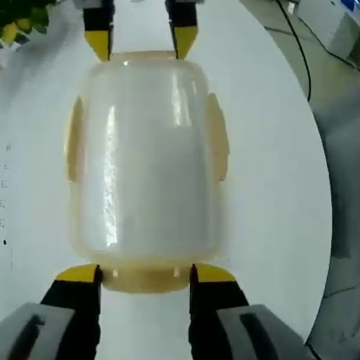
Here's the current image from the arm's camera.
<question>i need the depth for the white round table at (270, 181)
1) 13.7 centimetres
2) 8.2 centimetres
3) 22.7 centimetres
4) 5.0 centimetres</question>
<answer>3</answer>
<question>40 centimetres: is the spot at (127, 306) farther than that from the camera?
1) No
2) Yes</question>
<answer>1</answer>
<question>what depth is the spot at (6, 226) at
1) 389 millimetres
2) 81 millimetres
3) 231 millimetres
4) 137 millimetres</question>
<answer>3</answer>
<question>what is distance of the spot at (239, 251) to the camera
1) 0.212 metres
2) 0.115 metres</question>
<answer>1</answer>
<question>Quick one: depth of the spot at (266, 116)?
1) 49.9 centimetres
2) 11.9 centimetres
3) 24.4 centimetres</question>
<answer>3</answer>
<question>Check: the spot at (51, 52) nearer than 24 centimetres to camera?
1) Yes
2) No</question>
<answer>2</answer>
